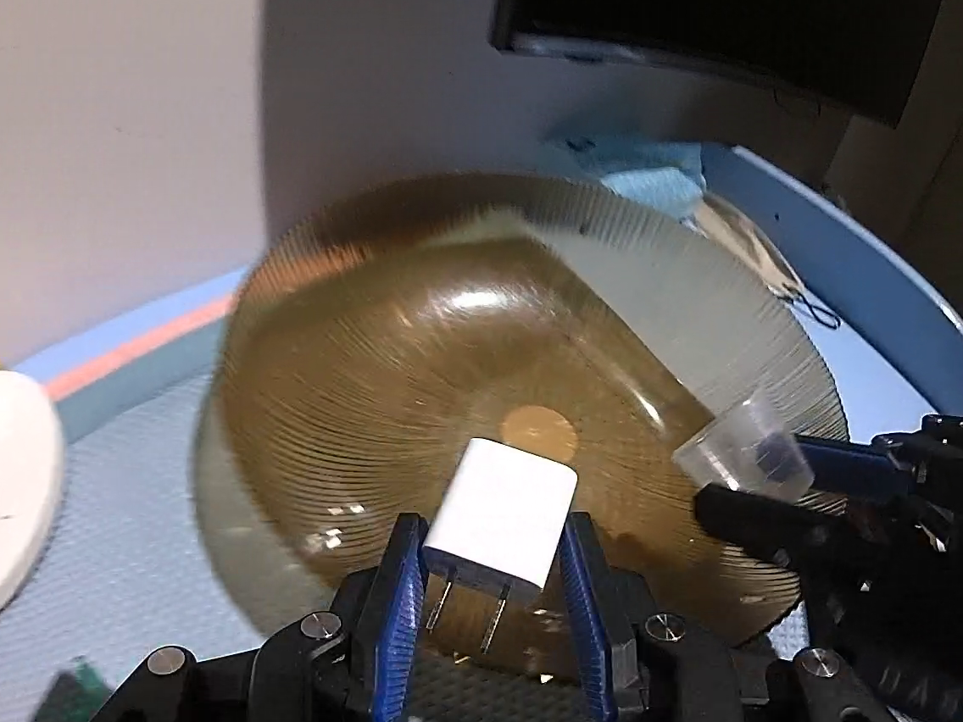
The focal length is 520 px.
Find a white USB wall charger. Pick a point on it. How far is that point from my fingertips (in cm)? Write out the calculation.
Where the fingertips would meet: pixel (490, 530), depth ≈ 13.1 cm
White USB wall charger: pixel (505, 511), depth ≈ 11.3 cm
Forward = object depth − fingertip depth = 11.3 − 13.1 = -1.8 cm
Right of the fingertips ≈ 0.3 cm
Down from the fingertips ≈ -0.9 cm
Straight-line distance = √(forward² + right² + down²) = √((-1.8)² + 0.3² + (-0.9)²) = 2.0 cm
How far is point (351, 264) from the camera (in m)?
0.24
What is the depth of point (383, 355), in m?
0.25
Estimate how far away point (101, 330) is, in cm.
25.9
